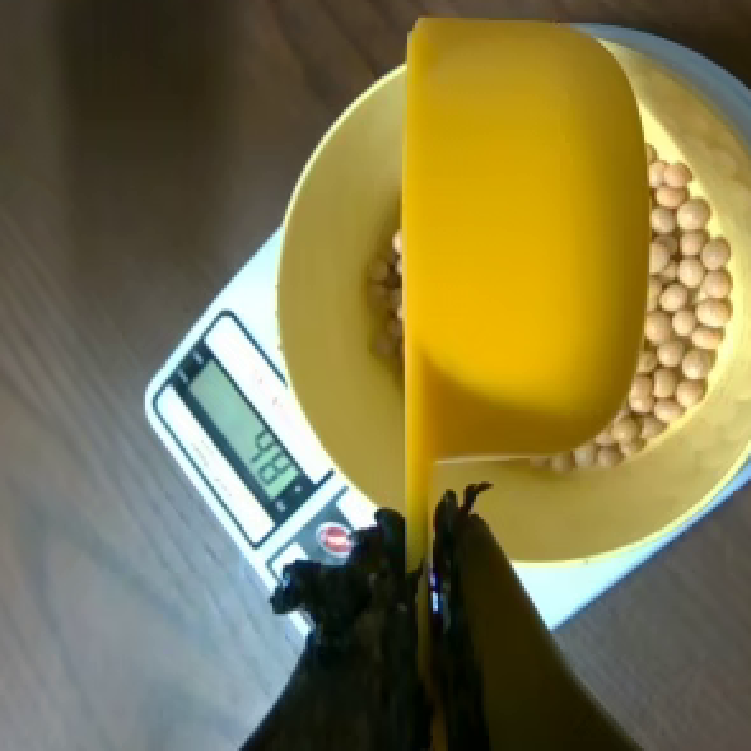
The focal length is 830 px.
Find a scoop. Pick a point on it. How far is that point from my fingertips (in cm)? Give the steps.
Where the fingertips would meet: pixel (397, 597), depth ≈ 9.5 cm
Scoop: pixel (523, 141), depth ≈ 9.9 cm
Forward = object depth - fingertip depth = 9.9 - 9.5 = 0.4 cm
Right of the fingertips ≈ 1.5 cm
Down from the fingertips ≈ -5.3 cm
Total distance = √(forward² + right² + down²) = √(0.4² + 1.5² + (-5.3)²) = 5.5 cm
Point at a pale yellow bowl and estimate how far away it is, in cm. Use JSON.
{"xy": [568, 518], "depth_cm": 19.4}
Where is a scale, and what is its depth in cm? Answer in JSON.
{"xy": [222, 411], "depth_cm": 29.1}
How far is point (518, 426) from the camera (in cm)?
9.7
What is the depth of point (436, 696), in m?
0.065
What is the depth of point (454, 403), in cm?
9.6
